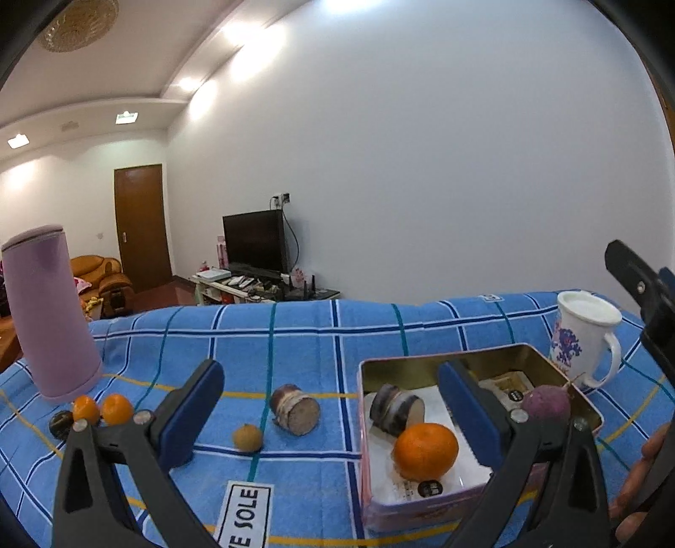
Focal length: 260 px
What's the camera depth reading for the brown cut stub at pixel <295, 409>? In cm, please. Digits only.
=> 19.8
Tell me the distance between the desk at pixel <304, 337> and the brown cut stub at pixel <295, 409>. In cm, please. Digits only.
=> 10.9
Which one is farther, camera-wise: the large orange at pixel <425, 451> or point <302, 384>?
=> point <302, 384>
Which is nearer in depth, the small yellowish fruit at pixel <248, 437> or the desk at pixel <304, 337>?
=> small yellowish fruit
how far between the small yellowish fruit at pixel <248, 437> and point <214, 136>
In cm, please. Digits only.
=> 293.4
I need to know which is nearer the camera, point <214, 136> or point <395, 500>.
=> point <395, 500>
